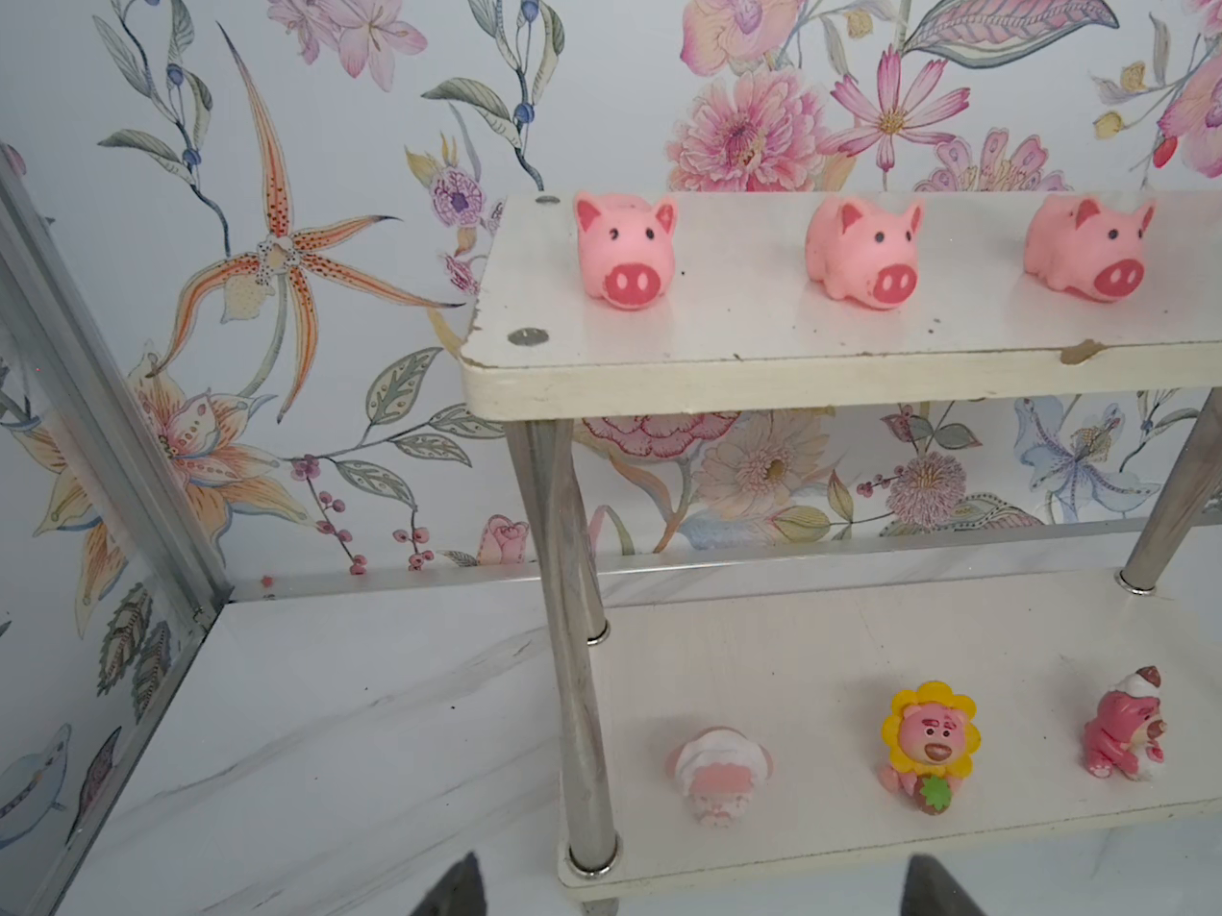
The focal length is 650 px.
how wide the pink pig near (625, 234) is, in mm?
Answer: 29 millimeters or so.
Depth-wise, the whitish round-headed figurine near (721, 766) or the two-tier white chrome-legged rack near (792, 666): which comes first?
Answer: Should be the whitish round-headed figurine.
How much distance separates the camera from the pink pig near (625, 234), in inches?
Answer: Depth: 7.8 inches.
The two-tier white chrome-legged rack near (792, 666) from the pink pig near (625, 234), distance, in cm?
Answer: Roughly 33.7 centimeters in a straight line.
